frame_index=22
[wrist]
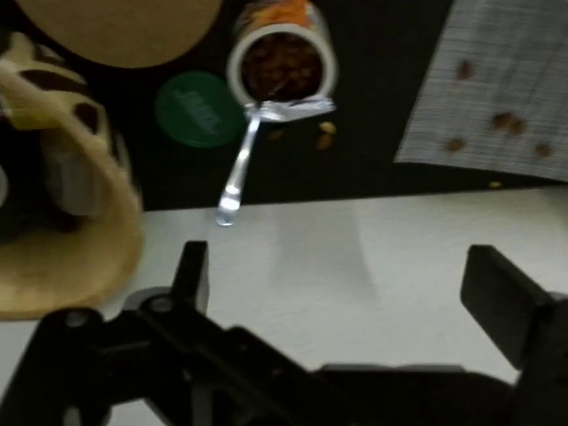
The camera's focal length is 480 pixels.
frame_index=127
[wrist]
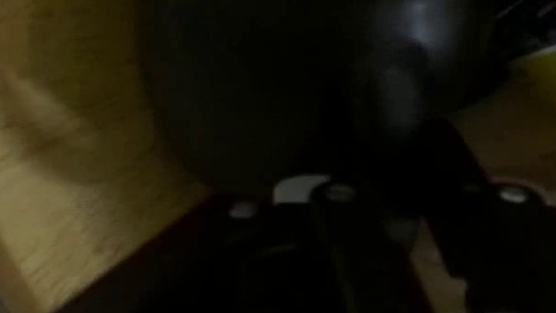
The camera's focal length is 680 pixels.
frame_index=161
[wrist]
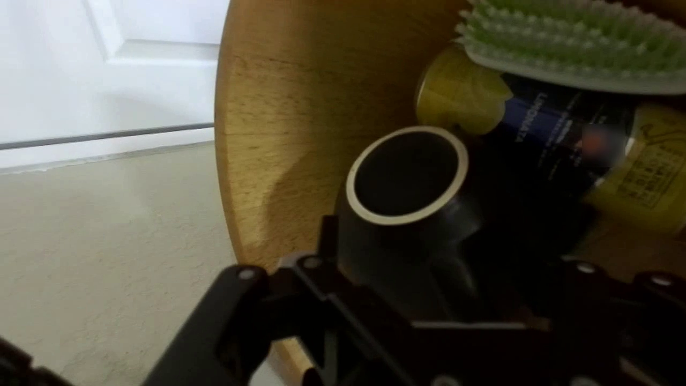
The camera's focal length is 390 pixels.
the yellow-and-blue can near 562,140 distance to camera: 19 cm
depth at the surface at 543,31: 17 cm
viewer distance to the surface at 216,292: 10 cm
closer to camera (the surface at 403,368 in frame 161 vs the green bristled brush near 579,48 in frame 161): The surface at 403,368 in frame 161
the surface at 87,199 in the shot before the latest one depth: 23 cm
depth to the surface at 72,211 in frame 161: 40 cm
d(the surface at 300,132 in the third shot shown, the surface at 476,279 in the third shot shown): 15 cm
